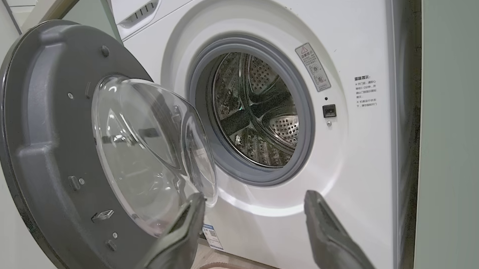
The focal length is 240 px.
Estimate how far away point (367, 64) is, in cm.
35.4
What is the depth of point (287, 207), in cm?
60.3
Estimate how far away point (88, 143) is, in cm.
27.1
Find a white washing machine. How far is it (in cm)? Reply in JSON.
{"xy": [280, 52], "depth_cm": 43.6}
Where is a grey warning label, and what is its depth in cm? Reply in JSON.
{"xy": [305, 51], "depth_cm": 40.8}
